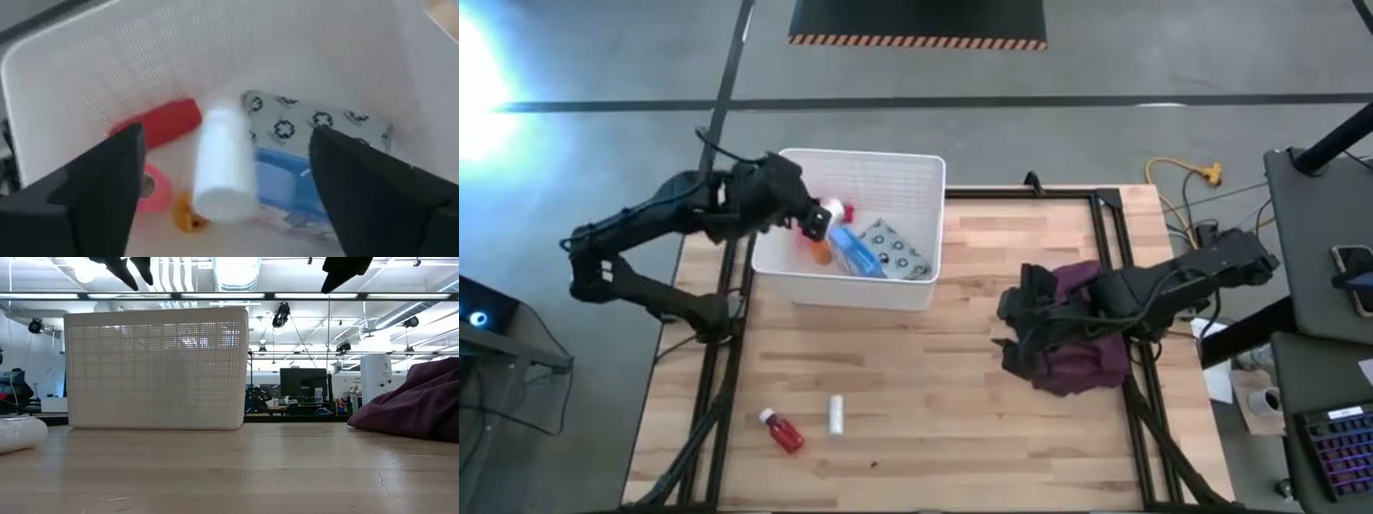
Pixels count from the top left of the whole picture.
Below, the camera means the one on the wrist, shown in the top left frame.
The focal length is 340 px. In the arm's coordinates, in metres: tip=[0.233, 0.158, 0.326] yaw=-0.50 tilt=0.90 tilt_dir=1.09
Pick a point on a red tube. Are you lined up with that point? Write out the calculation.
Red tube: pixel (163, 123)
Where the gripper would land, going straight down: (216, 243)
Gap right in the image: about -0.062 m
Gap up in the image: about 0.130 m
Image right, in the arm's axes = (cos(yaw), sin(yaw)) = (cos(-0.50), sin(-0.50)) = (0.878, -0.479)
Image up, in the arm's axes = (-sin(yaw), cos(yaw)) = (0.479, 0.878)
Move = gap right * image right + gap up * image up = -0.062 * (0.878, -0.479) + 0.130 * (0.479, 0.878) = (0.008, 0.144) m
Goal = tip + move = (0.233, 0.158) + (0.008, 0.144) = (0.241, 0.302) m
Length of the move = sqrt(0.008^2 + 0.144^2) = 0.144 m
Lined up (within 0.02 m)? 0.144 >= 0.02, so no
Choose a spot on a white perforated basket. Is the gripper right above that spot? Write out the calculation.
White perforated basket: pixel (277, 13)
Where the gripper would land, going straight down: (216, 243)
Gap right in the image: about 0.079 m
Gap up in the image: about 0.236 m
Image right, in the arm's axes = (cos(yaw), sin(yaw)) = (cos(-0.50), sin(-0.50)) = (0.878, -0.479)
Image up, in the arm's axes = (-sin(yaw), cos(yaw)) = (0.479, 0.878)
Move = gap right * image right + gap up * image up = 0.079 * (0.878, -0.479) + 0.236 * (0.479, 0.878) = (0.182, 0.169) m
Goal = tip + move = (0.233, 0.158) + (0.182, 0.169) = (0.415, 0.327) m
Length of the move = sqrt(0.182^2 + 0.169^2) = 0.248 m
Lined up (within 0.02 m)? 0.248 >= 0.02, so no
